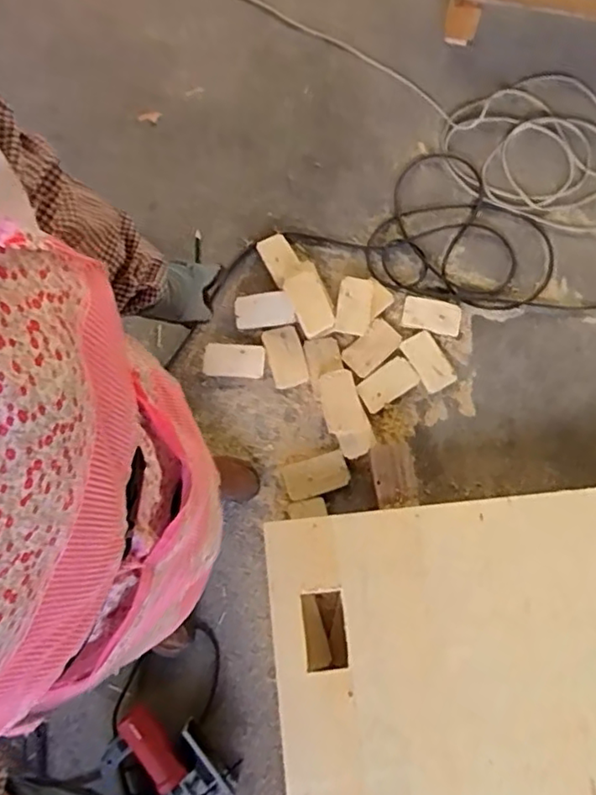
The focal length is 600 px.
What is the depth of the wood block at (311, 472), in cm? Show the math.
Edges: (282, 486), (347, 467)
True size ~ 15.3 cm
Size in pixels = sqrt((347 - 282)**2 + (486 - 467)**2) = 68 px
Depth = focal length * true size / size in pixels = 600 * 15.3 / 68 = 135.0 cm
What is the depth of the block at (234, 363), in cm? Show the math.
Edges: (202, 359), (265, 363)
True size ~ 14.8 cm
Size in pixels = sqrt((265 - 202)**2 + (363 - 359)**2) = 63 px
Depth = focal length * true size / size in pixels = 600 * 14.8 / 63 = 141.0 cm
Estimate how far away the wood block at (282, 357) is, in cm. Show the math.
Edges: (278, 328), (293, 388)
True size ~ 14.8 cm
Size in pixels = sqrt((293 - 278)**2 + (388 - 328)**2) = 62 px
Depth = focal length * true size / size in pixels = 600 * 14.8 / 62 = 143.2 cm
